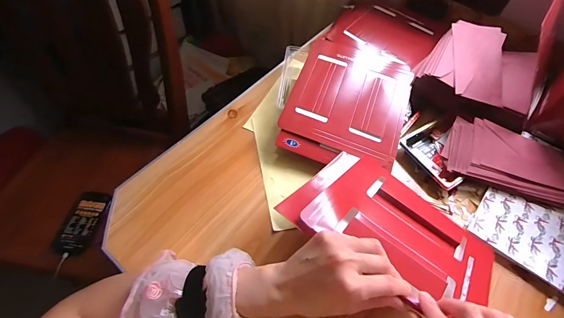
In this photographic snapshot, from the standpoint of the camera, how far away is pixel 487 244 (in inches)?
16.97

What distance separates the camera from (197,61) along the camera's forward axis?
1.214 metres

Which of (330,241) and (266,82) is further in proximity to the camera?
(266,82)

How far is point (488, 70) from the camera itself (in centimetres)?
54.1

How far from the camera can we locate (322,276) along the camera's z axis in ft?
0.958

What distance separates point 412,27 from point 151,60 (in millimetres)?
646

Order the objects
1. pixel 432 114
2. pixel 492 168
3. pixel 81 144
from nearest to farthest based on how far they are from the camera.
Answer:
1. pixel 492 168
2. pixel 432 114
3. pixel 81 144

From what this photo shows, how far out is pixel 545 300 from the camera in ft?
1.323

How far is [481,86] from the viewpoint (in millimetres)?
521

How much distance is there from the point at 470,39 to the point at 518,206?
32.2 centimetres

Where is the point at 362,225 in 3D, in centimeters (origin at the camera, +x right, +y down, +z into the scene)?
(10.1, 8.4, 38.0)

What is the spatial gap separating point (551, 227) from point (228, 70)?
112.7 centimetres

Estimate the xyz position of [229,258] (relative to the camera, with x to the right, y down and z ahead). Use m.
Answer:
(-0.060, 0.114, 0.352)

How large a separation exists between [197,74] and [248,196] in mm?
907

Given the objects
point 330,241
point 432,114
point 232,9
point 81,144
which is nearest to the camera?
point 330,241

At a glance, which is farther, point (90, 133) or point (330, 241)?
point (90, 133)

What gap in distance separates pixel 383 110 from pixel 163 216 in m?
0.404

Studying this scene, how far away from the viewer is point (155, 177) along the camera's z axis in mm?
489

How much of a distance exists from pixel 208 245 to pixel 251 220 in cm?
7.0

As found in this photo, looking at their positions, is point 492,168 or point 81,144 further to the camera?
point 81,144

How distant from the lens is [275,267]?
337mm

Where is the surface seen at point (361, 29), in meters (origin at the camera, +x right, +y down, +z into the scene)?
(0.184, -0.299, 0.692)

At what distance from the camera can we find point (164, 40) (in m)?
0.666
